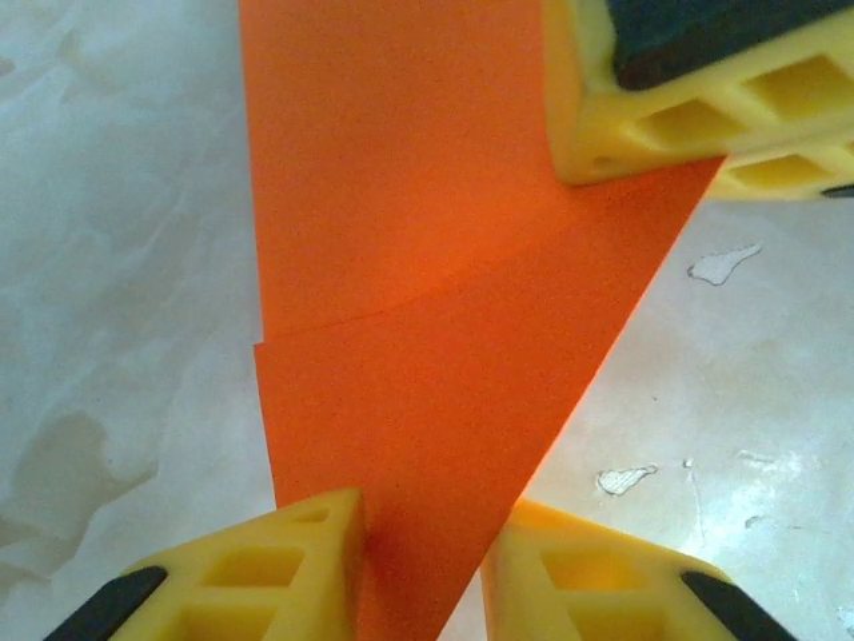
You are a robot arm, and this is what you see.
In the gripper's forward direction, the gap from the tips to the paper at x=427, y=267 measures 0.035 m.
To bring the jaws onto the paper at x=427, y=267 vertically in the wrist view, the gripper should travel 0.034 m up.
The side-to-side move that centers the gripper on the paper at x=427, y=267 is 0.001 m to the right.
